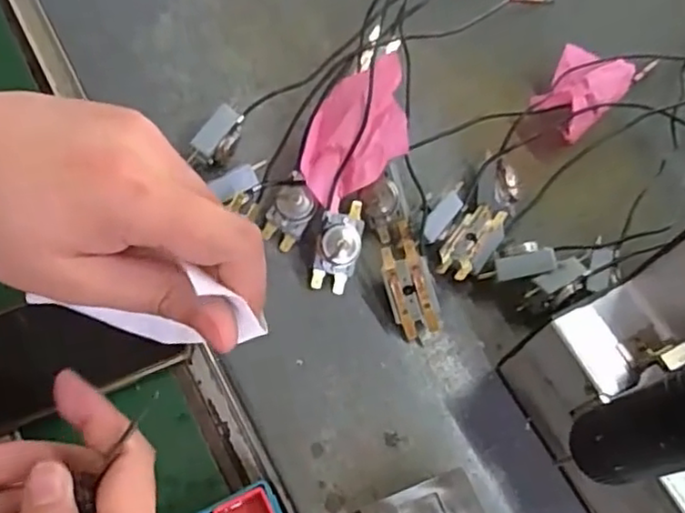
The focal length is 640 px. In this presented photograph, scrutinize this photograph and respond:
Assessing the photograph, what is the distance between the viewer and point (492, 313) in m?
0.437

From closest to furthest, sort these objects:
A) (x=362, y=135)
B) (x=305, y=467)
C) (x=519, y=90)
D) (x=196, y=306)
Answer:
(x=196, y=306)
(x=305, y=467)
(x=362, y=135)
(x=519, y=90)

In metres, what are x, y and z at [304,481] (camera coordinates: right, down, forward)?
(-0.023, 0.134, 0.364)

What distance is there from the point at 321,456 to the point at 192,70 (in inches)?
11.63

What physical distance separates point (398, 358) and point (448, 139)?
0.572 ft

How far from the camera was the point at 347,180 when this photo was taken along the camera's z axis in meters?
0.422

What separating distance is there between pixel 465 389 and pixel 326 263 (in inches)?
4.76

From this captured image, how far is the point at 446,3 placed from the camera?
1.900ft

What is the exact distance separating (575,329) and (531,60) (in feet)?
0.915

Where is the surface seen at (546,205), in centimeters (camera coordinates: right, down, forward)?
(15.6, -3.6, 51.0)

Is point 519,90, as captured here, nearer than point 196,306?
No

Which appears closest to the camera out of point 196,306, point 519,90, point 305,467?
point 196,306

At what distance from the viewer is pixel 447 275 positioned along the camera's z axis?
434mm

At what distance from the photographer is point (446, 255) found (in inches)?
17.21

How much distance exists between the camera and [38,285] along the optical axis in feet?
0.702

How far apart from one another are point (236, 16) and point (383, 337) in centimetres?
28.2

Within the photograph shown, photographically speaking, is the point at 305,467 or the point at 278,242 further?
the point at 278,242

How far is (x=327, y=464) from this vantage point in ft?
1.208

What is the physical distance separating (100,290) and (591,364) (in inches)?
9.76

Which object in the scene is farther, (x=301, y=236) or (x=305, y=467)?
(x=301, y=236)

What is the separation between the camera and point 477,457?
0.387 metres

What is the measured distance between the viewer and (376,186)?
0.426 m

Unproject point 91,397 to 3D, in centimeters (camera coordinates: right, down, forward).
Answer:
(-9.3, 5.3, 22.9)
